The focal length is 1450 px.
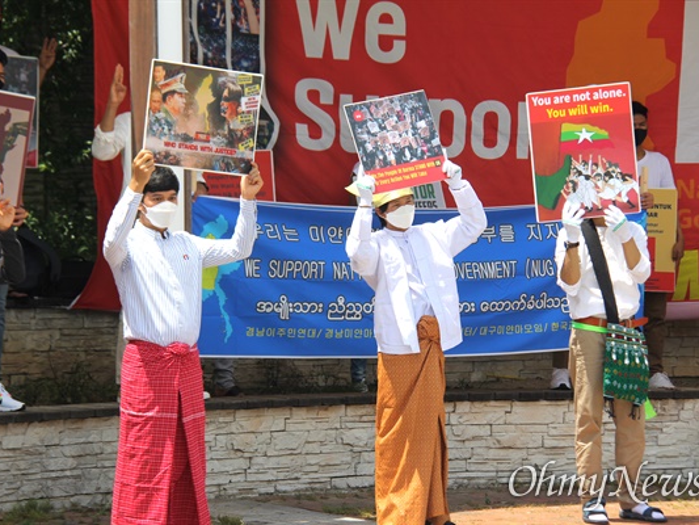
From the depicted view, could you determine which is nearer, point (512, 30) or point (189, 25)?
point (189, 25)

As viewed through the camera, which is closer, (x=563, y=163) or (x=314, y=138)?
(x=563, y=163)

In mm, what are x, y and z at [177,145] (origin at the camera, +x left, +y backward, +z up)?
(877, -7396, 599)

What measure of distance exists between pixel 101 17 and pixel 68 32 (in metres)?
2.15

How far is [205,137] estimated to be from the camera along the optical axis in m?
7.48

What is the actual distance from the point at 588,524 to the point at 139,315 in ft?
10.3

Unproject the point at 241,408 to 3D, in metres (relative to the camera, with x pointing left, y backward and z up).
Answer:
(0.68, -9.14, -0.92)

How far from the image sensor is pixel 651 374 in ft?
35.5

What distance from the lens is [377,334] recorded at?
7747 mm

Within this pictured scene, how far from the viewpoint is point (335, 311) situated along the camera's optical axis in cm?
967

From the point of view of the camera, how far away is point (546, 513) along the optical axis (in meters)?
9.03

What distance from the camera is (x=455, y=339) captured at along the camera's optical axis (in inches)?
302

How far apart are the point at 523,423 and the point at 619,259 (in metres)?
1.94

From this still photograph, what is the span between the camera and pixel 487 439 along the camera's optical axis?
987cm

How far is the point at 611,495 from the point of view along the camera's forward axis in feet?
31.6

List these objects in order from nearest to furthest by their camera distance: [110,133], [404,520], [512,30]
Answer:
[404,520], [110,133], [512,30]

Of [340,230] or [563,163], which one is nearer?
[563,163]

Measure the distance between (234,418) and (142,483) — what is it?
7.18 ft

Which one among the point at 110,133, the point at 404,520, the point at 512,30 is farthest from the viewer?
the point at 512,30

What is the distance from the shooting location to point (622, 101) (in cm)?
821

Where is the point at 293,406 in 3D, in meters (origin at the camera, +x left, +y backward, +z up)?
(0.36, -9.30, -0.92)

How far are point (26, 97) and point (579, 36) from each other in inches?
183

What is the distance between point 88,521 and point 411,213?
2.58 metres
